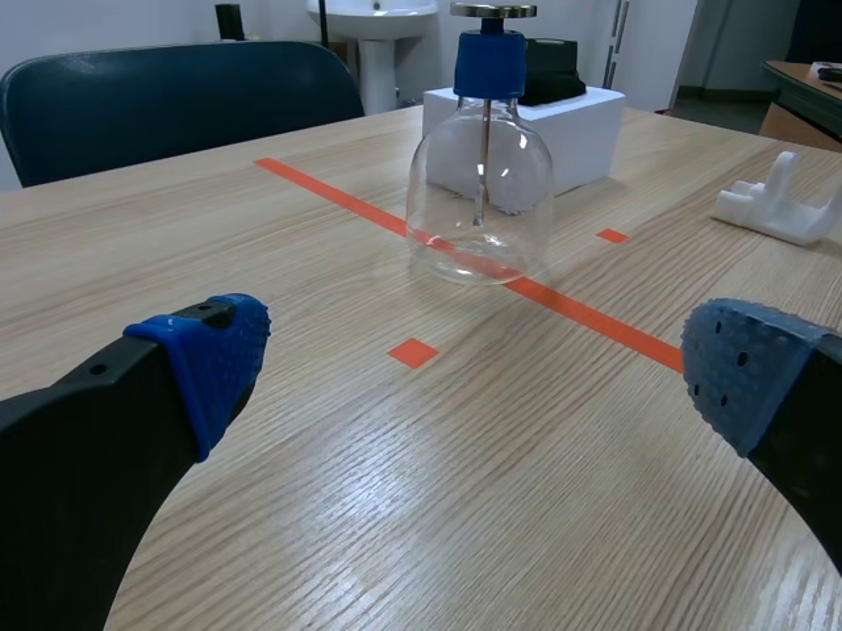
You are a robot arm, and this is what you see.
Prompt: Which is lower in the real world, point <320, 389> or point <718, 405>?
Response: point <320, 389>

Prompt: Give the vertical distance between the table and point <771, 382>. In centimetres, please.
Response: 12.4

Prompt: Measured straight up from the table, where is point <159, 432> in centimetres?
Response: 11.6

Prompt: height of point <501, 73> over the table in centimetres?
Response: 12.8

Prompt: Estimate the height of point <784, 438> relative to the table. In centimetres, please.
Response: 11.6

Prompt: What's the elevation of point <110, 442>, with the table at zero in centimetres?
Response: 12.3

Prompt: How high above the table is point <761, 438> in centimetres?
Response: 11.3

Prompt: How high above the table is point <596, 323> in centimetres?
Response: 0.0

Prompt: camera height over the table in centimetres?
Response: 17.8

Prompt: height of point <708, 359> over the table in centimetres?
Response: 11.7

